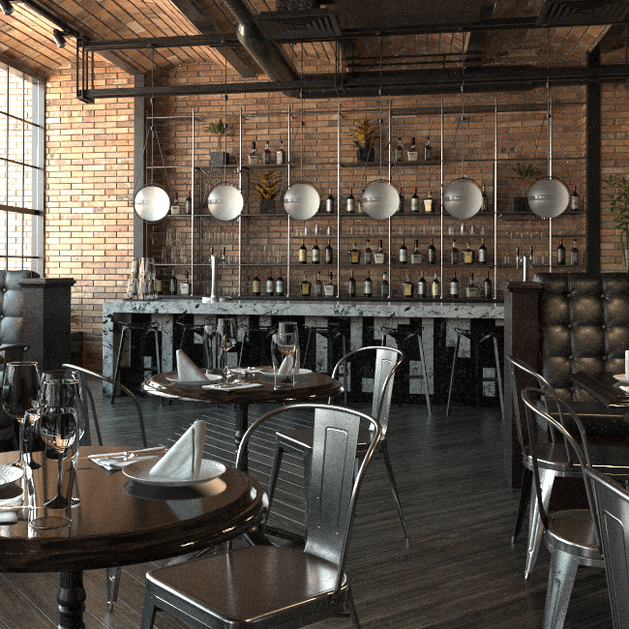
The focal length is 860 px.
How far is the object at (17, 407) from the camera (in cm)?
203.8
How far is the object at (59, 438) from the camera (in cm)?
172.1
